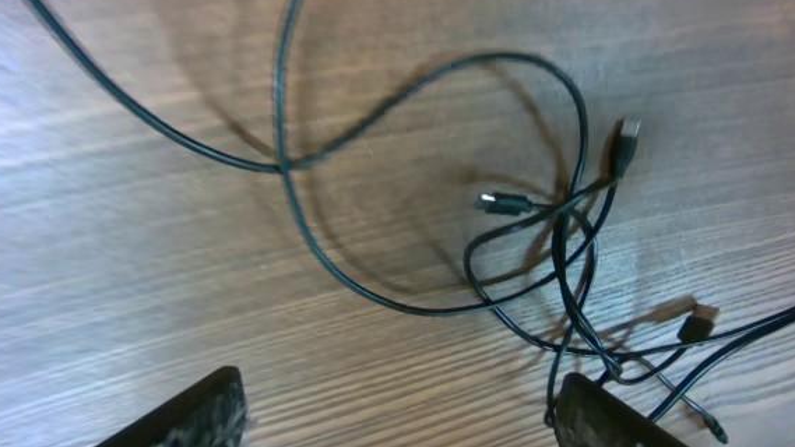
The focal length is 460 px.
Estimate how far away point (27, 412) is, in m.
0.184
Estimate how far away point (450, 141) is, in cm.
19.9
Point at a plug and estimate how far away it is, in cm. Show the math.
Location: (622, 150)
Endpoints: (616, 178), (628, 119)
Apparent size = √((628 − 616)² + (178 − 119)²) = 60 px
Real size ≈ 2.9 cm
Distance = focal length × real size / apparent size = 460 × 2.9 / 60 = 22.2 cm
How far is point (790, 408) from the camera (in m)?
0.345
